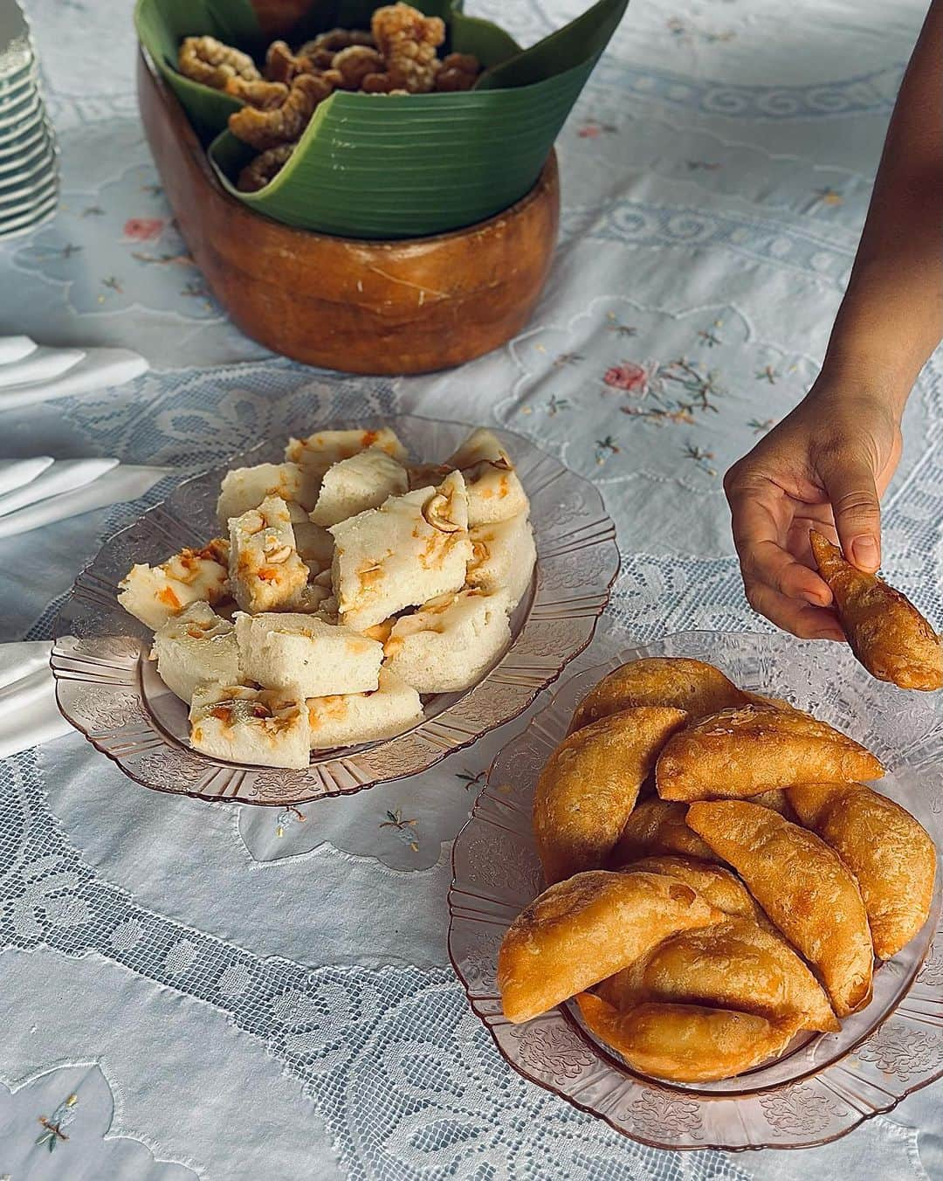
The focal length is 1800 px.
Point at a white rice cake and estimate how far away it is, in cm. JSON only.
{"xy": [402, 553], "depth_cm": 90.5}
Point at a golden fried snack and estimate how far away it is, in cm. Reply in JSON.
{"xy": [725, 975], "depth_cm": 75.4}
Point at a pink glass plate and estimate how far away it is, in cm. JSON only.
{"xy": [452, 718], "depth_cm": 89.2}
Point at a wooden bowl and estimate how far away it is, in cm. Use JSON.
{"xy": [354, 272], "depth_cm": 112.3}
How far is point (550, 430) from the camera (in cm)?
116.2
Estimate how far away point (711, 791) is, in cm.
80.8
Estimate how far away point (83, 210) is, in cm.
137.8
